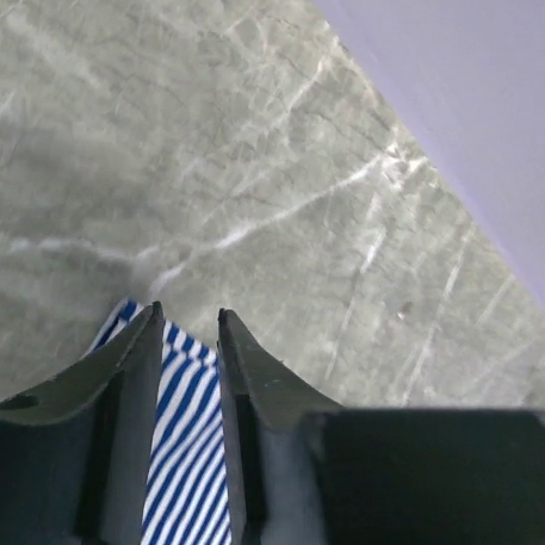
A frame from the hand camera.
The gripper tips — how far from the striped cloth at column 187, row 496, in centimetres? A rough figure will do.
Answer:
The gap is 14 cm.
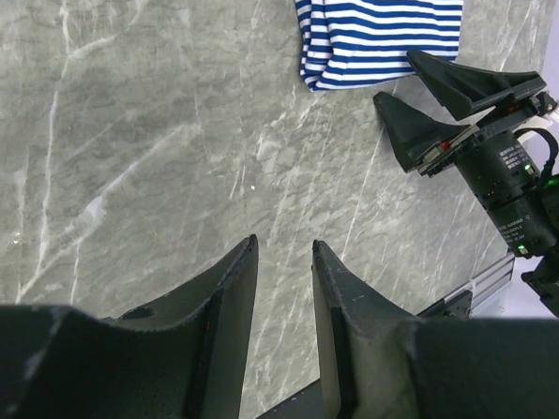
The gripper tips — how far from the striped cloth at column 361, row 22, in centimetres? A rough figure will do.
Answer:
The gap is 23 cm.
